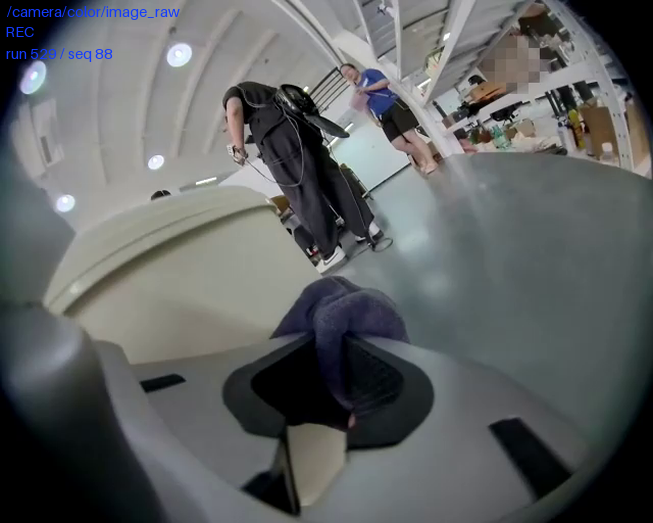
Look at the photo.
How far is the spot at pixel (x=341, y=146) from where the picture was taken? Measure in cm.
464.0
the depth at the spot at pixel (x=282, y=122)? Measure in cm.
73.4
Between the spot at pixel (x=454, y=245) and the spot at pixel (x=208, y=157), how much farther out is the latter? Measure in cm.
454.4
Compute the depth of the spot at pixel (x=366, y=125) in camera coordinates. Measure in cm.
399.2
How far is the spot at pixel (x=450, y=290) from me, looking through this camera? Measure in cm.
31.2
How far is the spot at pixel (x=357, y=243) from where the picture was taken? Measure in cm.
119.5
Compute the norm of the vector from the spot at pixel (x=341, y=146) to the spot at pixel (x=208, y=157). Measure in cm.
560.2
